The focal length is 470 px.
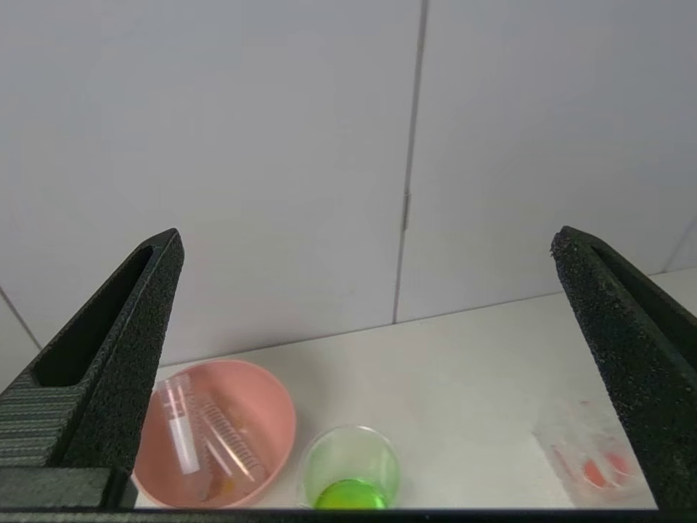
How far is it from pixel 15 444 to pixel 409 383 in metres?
0.498

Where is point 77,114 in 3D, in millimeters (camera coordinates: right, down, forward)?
(-206, -112, 344)

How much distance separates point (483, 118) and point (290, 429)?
0.336 m

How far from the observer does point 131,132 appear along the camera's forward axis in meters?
0.363

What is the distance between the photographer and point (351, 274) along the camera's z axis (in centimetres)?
52.5

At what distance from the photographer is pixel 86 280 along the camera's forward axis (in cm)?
44.1

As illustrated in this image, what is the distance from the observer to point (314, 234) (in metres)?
0.476

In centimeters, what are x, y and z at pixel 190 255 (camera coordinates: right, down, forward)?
(-15.5, -0.6, 45.3)

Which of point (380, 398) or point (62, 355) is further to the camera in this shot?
point (380, 398)

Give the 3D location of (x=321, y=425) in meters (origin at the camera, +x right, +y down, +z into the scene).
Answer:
(-0.028, 0.173, 0.496)

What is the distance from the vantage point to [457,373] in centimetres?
54.4

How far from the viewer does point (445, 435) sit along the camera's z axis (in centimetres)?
48.9

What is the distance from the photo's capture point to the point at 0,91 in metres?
0.321

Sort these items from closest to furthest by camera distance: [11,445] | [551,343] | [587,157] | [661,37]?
[11,445] → [661,37] → [587,157] → [551,343]

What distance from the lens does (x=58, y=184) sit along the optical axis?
1.226ft

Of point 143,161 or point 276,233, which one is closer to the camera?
point 143,161

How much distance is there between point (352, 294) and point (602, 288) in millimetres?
451

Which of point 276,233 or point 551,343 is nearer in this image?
point 276,233

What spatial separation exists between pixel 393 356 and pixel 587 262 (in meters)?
0.468

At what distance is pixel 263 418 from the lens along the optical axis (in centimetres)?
47.4

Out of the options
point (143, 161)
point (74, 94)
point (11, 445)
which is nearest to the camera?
point (11, 445)

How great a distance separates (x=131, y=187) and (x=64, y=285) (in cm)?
13.2

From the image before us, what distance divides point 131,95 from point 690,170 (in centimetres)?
59.0
